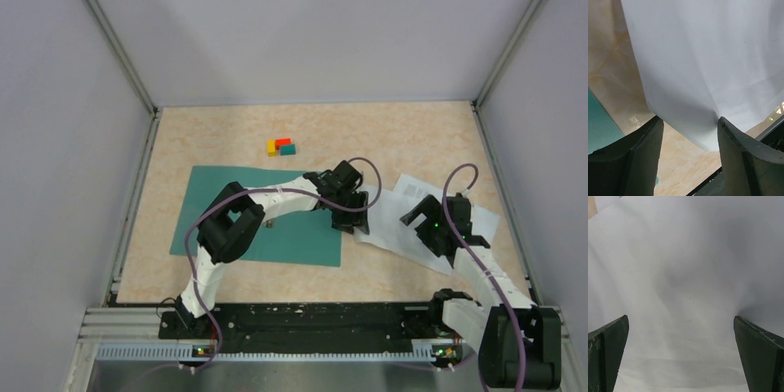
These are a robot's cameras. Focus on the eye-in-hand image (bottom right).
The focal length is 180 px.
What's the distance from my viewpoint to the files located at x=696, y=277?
roughly 15.5 cm
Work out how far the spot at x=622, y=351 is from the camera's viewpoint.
roughly 13.2 cm
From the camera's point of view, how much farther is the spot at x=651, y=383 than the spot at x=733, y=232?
roughly 10.8 cm
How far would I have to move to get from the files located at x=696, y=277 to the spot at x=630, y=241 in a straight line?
roughly 8.0 cm
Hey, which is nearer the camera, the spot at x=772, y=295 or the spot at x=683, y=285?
the spot at x=772, y=295
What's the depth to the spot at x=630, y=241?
roughly 17.8 cm
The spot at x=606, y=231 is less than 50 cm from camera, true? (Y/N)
Y
